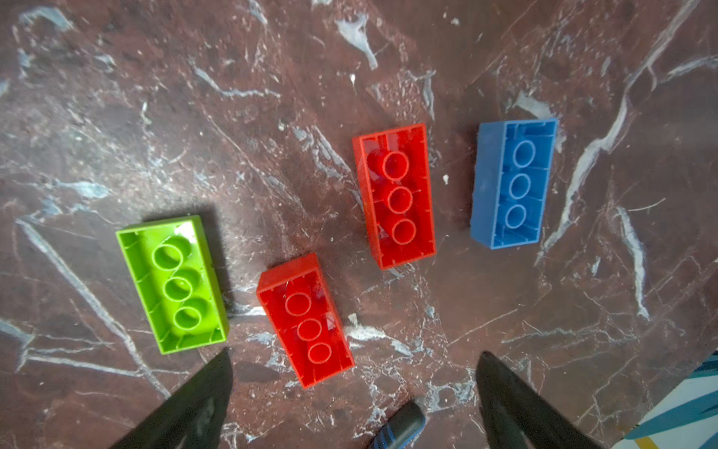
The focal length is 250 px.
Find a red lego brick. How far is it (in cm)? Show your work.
Location: (292, 292)
Edge pixels: (282, 265), (327, 377)
Size in pixels = sqrt((327 - 282)**2 + (377 - 265)**2) = 121 px
Actual size ~ 6.8 cm
Depth = focal length * actual size / size in pixels = 250 * 6.8 / 121 = 14.0 cm
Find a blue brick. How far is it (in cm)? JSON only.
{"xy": [514, 145], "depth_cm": 13.3}
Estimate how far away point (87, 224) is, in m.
0.120
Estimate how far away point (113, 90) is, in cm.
10.9
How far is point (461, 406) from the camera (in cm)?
21.2
